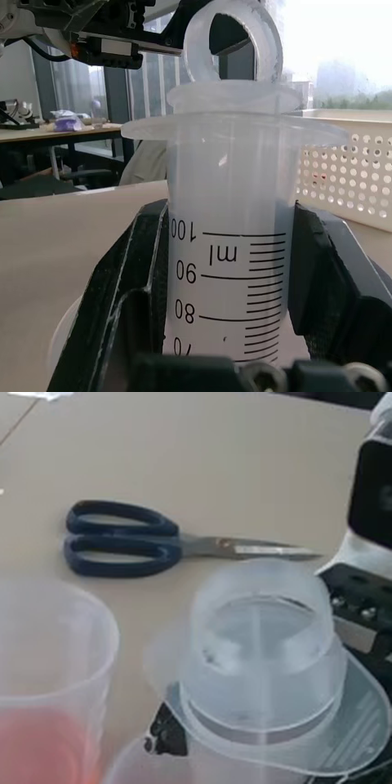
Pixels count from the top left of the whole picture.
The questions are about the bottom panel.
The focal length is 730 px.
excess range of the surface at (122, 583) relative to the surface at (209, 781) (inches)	9.9
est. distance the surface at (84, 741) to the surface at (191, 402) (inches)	18.5
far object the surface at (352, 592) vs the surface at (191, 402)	surface at (191, 402)
